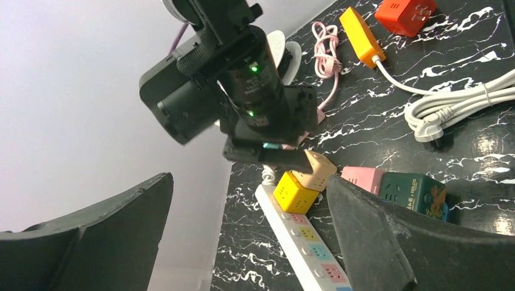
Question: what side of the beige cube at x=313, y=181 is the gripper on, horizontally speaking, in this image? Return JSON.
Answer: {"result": "left"}

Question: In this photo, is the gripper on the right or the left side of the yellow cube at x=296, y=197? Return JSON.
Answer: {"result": "left"}

